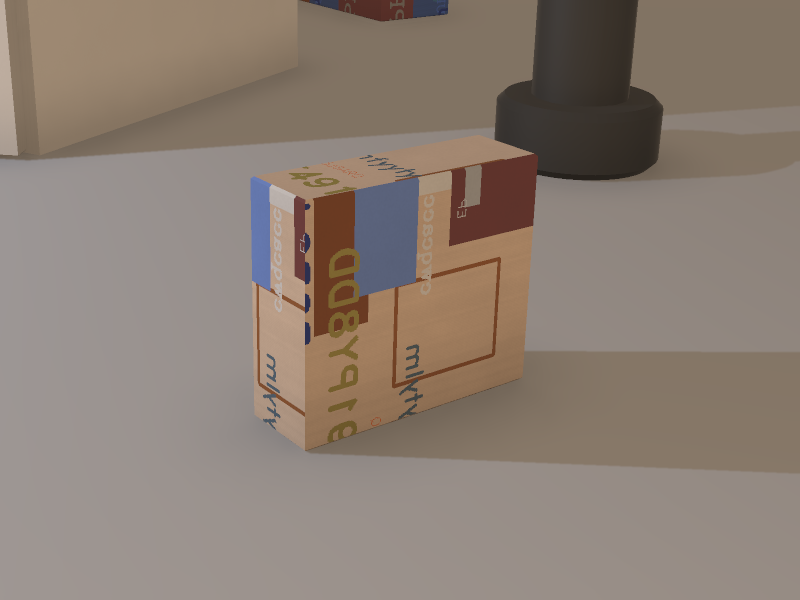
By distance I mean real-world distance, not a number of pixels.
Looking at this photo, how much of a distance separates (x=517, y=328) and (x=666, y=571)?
11.6 cm

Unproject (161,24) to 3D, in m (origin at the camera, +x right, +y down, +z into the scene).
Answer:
(-0.138, -0.160, 0.742)

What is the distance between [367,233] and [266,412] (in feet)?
0.22

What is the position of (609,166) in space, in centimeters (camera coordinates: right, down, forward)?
(10.6, -6.8, 65.1)

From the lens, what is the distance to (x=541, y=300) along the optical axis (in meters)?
0.50

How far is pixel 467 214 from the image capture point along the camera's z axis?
0.40 m

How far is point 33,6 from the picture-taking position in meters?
0.65

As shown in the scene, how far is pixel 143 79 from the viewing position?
2.419ft

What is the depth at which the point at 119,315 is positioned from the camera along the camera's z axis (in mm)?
478

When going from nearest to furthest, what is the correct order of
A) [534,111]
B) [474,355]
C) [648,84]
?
[474,355] → [534,111] → [648,84]

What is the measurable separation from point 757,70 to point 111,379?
0.64m

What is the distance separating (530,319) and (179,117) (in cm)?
34.0

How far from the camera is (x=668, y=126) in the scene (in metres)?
0.76

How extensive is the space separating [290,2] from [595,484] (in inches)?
22.45

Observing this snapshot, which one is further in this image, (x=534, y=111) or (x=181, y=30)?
(x=181, y=30)

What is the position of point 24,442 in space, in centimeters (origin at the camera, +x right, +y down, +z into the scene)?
(-11.3, 4.3, 38.6)

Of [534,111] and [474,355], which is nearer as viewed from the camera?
[474,355]

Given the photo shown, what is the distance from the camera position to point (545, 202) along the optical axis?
0.62 m

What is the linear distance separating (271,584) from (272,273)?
0.318ft

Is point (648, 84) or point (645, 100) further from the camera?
point (648, 84)

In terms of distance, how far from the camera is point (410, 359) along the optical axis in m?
0.40

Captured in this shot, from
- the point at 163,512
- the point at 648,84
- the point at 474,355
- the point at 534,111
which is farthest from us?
the point at 648,84

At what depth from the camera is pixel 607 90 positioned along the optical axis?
0.66 meters
